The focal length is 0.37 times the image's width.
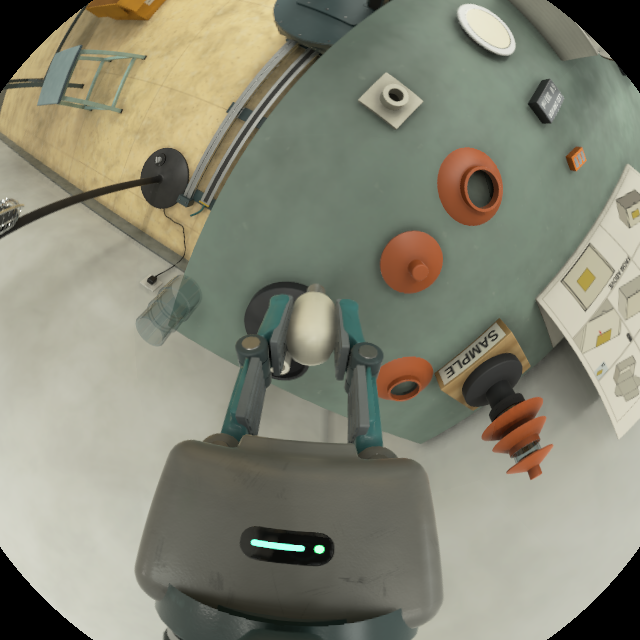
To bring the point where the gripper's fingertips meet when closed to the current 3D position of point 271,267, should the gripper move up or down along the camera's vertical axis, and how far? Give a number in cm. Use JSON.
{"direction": "up", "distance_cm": 6.8}

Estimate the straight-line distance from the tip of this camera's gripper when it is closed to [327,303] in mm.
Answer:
17

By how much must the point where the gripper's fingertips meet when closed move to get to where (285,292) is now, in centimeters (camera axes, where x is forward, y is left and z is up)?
(14.0, 3.6, 3.7)

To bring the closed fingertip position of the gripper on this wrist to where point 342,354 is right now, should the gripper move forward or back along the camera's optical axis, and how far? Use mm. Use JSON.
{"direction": "back", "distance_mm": 28}

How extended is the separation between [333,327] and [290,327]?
2.3 centimetres

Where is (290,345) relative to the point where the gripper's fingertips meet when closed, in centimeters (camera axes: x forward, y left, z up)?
(-1.8, 1.0, -0.9)

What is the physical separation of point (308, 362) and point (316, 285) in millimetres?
65

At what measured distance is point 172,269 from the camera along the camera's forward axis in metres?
1.017

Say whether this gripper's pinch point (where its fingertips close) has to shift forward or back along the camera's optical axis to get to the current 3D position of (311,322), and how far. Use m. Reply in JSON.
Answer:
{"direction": "back", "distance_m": 0.019}

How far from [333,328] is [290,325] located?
23mm

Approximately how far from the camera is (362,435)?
7.6cm

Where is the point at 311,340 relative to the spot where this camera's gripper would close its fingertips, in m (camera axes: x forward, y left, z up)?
(-0.023, 0.000, -0.006)

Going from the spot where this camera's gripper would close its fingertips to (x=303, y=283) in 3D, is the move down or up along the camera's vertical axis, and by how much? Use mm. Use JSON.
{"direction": "up", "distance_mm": 49}

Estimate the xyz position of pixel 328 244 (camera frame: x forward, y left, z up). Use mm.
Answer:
(260, -10, 86)

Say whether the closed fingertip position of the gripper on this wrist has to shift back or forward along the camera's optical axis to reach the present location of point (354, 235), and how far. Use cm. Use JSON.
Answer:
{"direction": "forward", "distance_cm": 11.7}

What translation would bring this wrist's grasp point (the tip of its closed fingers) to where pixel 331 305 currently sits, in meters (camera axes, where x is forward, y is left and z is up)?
(0.004, -0.011, 0.013)

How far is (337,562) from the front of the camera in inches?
1.14

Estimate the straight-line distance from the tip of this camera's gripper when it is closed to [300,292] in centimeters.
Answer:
14.6

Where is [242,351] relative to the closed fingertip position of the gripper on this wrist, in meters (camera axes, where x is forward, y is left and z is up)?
(-0.039, 0.029, -0.009)

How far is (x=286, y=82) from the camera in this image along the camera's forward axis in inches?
24.23
